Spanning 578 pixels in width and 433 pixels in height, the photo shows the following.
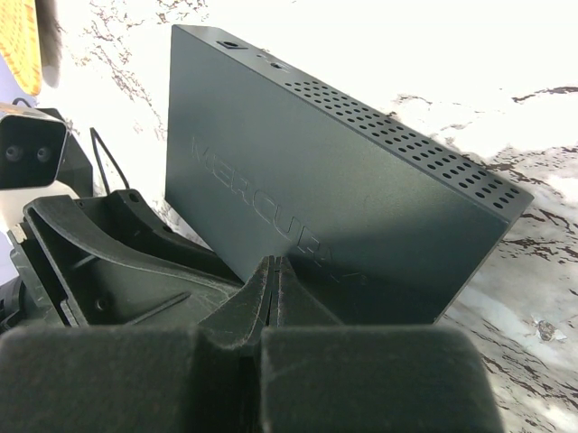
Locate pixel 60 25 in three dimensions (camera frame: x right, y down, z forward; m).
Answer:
(-0.215, -0.179, 0.326)

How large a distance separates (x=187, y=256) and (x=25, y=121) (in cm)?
11.3

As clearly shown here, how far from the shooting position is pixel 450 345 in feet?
0.11

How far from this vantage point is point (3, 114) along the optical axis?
180 millimetres

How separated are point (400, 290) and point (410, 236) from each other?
1.9 centimetres

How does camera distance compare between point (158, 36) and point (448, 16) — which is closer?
point (448, 16)

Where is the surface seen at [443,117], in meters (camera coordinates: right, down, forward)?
(0.049, -0.032, 0.113)

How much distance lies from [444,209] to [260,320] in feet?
0.18

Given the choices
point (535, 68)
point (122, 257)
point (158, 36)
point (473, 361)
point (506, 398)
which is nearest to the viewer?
point (473, 361)

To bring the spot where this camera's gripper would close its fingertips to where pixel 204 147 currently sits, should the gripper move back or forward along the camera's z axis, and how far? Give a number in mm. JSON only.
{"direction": "forward", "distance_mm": 19}

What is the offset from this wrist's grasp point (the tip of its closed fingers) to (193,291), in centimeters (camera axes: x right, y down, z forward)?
(-4.2, 1.7, 2.7)

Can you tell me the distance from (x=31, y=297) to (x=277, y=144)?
0.17 m

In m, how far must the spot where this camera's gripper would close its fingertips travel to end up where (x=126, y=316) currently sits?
0.08

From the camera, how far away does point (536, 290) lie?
0.356 feet

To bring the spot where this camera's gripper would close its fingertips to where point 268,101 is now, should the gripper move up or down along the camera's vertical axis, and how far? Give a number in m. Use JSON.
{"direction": "up", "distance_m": 0.062}

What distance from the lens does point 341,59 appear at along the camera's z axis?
0.13 m

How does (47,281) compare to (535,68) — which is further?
(47,281)

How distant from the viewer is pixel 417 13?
0.11m

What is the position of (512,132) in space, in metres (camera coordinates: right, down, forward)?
(0.063, -0.025, 0.100)

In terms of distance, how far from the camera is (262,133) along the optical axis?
13.7 centimetres

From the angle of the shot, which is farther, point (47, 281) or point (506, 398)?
point (47, 281)

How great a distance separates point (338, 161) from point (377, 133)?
0.049 feet

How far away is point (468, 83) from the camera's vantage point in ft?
0.34

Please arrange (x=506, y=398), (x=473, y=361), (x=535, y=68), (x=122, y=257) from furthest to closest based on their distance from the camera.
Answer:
(x=122, y=257)
(x=506, y=398)
(x=535, y=68)
(x=473, y=361)

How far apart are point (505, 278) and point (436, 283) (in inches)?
1.14

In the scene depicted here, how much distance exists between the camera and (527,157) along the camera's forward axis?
3.92 inches

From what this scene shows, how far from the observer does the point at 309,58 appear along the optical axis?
0.466 feet
